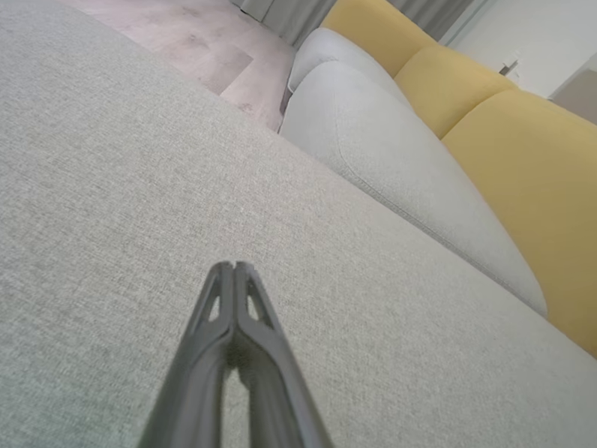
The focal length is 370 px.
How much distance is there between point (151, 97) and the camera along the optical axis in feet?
0.92

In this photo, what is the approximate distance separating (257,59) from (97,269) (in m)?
2.34

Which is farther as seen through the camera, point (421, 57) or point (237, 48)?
point (421, 57)

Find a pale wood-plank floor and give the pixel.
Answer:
(193, 25)

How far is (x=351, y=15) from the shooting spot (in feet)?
8.50

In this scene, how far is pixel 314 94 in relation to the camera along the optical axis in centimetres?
111.5

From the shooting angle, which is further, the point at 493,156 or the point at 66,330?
the point at 493,156

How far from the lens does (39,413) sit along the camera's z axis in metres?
0.10

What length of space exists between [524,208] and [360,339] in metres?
1.03

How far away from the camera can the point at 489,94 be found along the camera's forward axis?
163.0 cm

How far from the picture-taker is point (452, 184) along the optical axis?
863 mm

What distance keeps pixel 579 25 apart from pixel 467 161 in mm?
1098

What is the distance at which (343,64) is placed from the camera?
144.5cm

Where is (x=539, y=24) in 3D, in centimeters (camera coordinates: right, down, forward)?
(128.3, -107.2, 222.8)

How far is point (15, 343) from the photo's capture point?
105 mm

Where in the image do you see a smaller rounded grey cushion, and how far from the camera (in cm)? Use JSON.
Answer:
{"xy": [387, 153], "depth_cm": 74.8}

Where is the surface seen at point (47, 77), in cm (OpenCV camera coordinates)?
(-16.0, -9.6, 21.4)

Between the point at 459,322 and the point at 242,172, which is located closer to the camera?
the point at 242,172

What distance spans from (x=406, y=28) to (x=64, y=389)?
9.615ft
